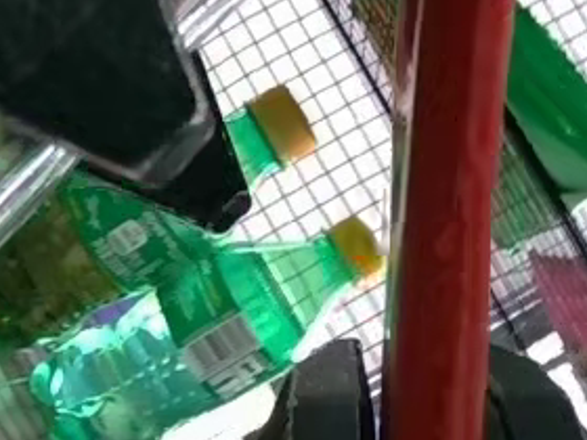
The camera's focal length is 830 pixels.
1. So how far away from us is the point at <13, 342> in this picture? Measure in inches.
Roughly 13 inches.
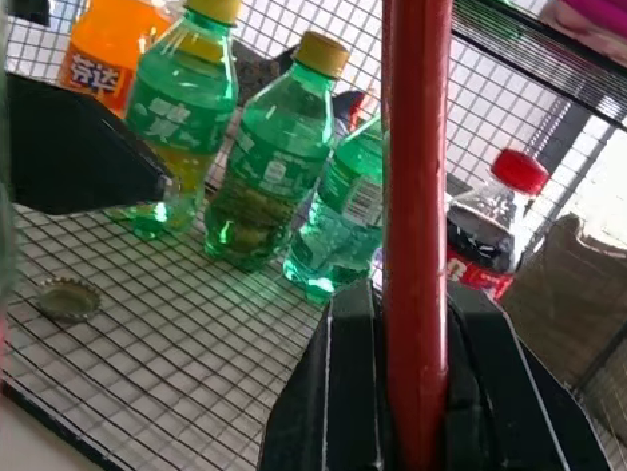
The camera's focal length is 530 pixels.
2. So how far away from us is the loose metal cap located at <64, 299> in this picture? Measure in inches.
Roughly 10 inches.
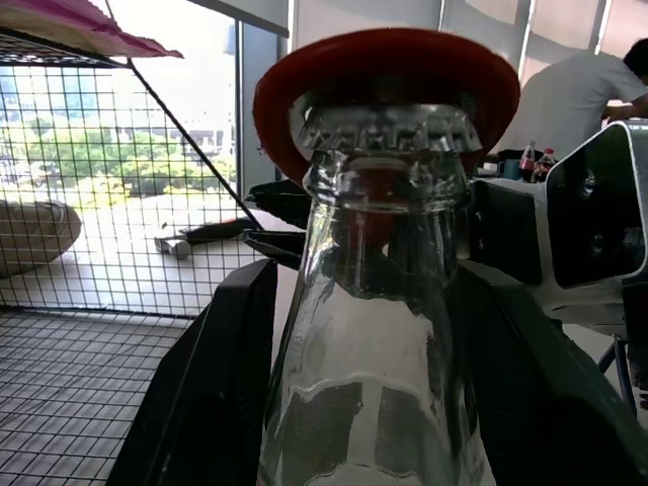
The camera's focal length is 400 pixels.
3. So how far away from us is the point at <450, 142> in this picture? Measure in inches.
Roughly 3 inches.
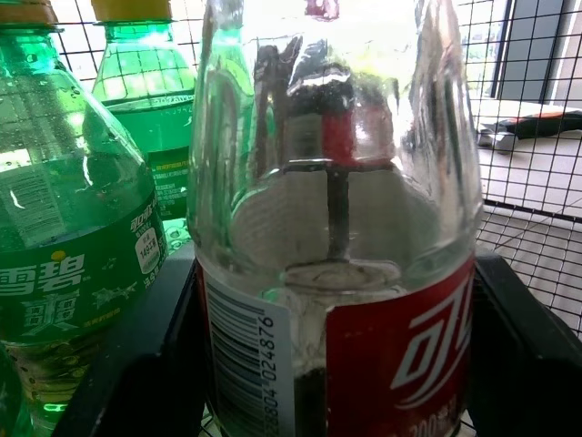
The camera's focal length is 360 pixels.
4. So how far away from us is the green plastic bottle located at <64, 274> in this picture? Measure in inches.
Roughly 4 inches.
